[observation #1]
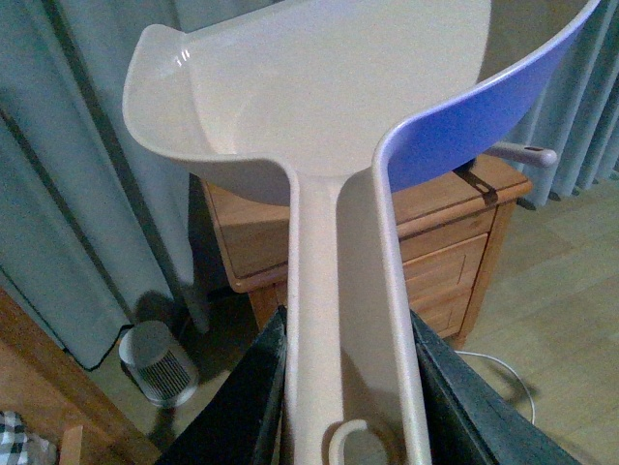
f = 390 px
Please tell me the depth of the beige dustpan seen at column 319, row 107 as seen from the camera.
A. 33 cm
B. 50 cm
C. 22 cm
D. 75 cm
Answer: C. 22 cm
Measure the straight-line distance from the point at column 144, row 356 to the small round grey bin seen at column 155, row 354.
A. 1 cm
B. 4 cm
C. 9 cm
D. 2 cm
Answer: D. 2 cm
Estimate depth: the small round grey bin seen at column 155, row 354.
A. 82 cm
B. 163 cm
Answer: A. 82 cm
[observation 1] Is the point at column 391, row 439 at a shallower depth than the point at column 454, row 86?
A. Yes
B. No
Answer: A. Yes
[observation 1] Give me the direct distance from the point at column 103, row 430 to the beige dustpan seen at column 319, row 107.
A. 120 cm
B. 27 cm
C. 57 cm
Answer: C. 57 cm
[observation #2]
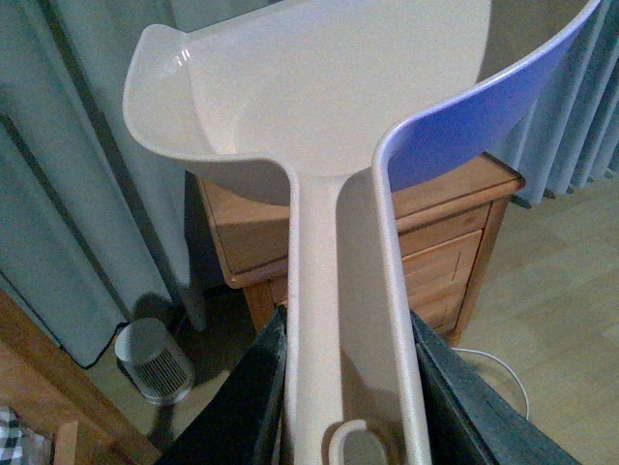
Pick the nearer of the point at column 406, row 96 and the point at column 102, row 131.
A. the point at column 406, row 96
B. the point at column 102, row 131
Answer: A. the point at column 406, row 96
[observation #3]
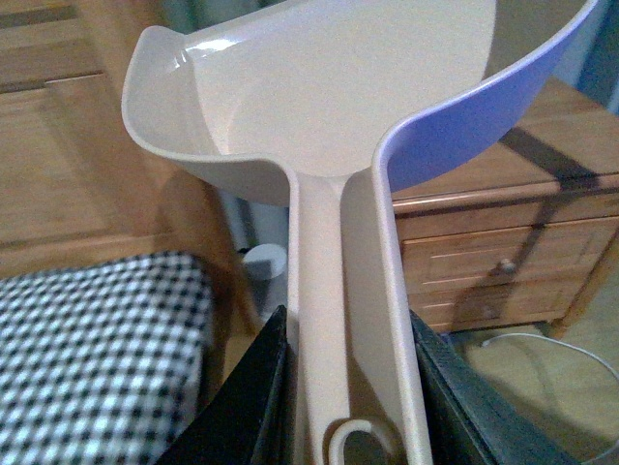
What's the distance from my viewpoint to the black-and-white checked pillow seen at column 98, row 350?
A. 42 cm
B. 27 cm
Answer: A. 42 cm
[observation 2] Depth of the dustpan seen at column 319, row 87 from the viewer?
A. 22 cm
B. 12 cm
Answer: A. 22 cm
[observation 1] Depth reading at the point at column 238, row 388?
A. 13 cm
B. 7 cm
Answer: B. 7 cm
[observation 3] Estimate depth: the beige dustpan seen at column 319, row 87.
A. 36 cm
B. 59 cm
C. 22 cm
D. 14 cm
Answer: C. 22 cm
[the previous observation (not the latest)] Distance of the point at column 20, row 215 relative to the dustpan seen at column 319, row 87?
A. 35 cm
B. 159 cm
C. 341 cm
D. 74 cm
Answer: D. 74 cm
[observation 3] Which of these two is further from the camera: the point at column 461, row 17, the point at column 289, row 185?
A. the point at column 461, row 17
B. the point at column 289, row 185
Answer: A. the point at column 461, row 17
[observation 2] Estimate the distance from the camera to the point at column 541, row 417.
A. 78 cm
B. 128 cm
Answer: A. 78 cm
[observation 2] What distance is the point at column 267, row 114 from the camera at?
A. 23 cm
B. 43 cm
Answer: A. 23 cm
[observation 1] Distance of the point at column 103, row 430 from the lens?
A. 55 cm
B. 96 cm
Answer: A. 55 cm
